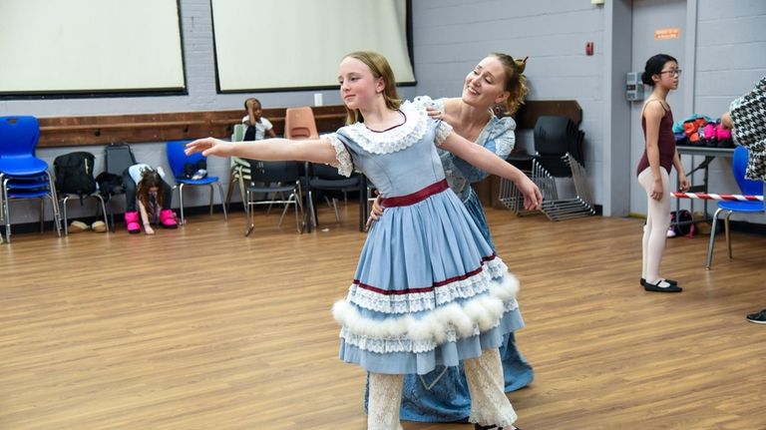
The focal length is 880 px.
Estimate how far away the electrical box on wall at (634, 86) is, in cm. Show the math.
Opposite edges: (633, 71), (635, 101)
Actual size ≈ 29.0 cm
Apparent size = √((635 − 633)² + (101 − 71)²) = 30 px
Depth = focal length × actual size ÷ apparent size = 880 × 29.0 ÷ 30 = 850.7 cm
